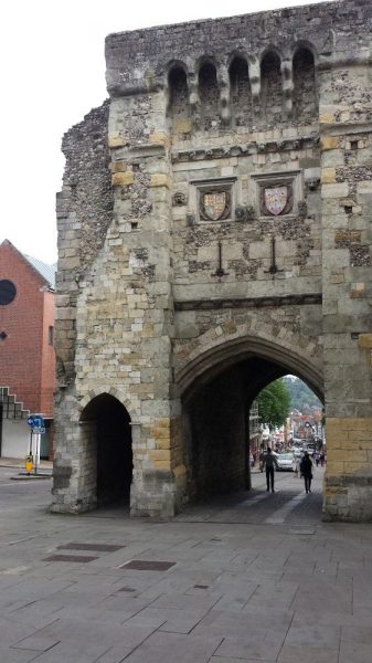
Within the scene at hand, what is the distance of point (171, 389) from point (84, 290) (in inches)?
130

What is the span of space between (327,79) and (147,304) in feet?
22.0

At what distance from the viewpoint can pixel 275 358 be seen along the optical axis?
15.4 meters

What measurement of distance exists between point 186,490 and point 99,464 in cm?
257

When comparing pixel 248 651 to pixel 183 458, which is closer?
pixel 248 651

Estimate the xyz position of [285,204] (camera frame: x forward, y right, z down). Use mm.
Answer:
(15500, 2373, -3018)

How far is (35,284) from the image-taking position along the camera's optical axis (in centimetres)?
3259

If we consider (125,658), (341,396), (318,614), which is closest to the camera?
(125,658)

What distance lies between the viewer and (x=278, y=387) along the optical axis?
59.2m

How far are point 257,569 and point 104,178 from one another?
426 inches

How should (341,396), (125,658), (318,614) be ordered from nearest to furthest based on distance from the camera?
(125,658)
(318,614)
(341,396)

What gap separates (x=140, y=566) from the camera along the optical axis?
9.88 meters

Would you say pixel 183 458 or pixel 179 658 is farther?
pixel 183 458

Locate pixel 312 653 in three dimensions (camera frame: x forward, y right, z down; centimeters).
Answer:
(609, 119, 302)

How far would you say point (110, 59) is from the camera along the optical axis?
53.8 ft

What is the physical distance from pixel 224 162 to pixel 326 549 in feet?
30.6

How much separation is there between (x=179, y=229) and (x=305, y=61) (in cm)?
502

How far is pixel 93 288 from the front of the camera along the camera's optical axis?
15992 millimetres

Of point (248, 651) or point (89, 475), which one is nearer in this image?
point (248, 651)

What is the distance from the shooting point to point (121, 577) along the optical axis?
9133mm

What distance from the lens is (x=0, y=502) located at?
18.2 m

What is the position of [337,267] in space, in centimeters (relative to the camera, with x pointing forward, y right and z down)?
(1450, 338, -142)

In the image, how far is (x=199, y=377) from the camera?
625 inches
